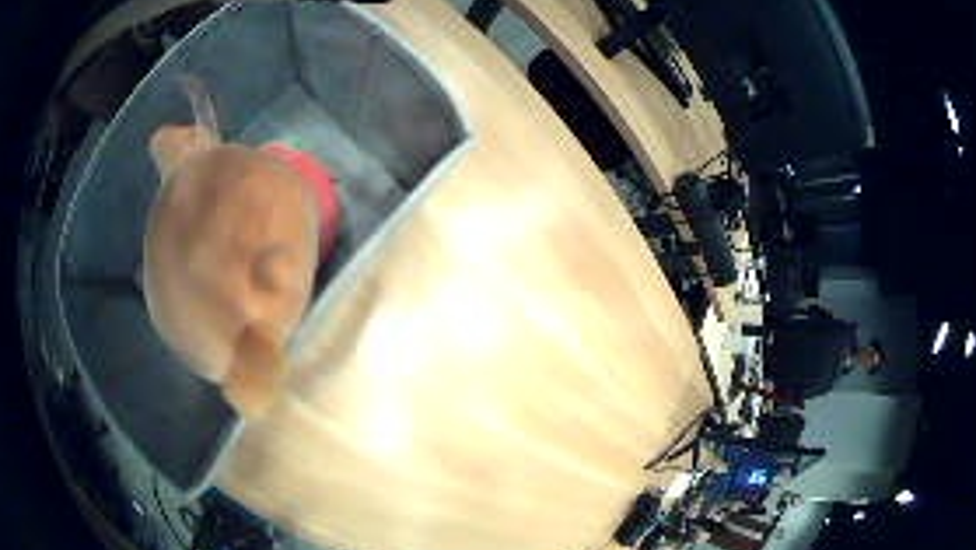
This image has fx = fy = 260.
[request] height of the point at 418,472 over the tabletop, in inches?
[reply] 0.0 inches
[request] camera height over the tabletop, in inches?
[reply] 11.8 inches
